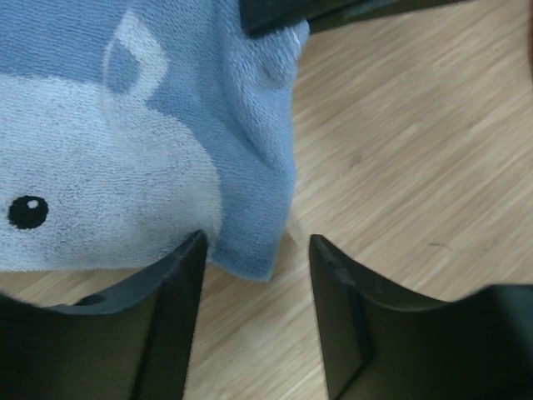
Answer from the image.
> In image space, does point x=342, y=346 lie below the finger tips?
yes
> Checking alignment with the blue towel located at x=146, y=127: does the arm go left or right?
left
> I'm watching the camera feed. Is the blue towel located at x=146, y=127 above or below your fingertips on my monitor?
above
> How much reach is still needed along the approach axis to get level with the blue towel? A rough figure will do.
27 mm
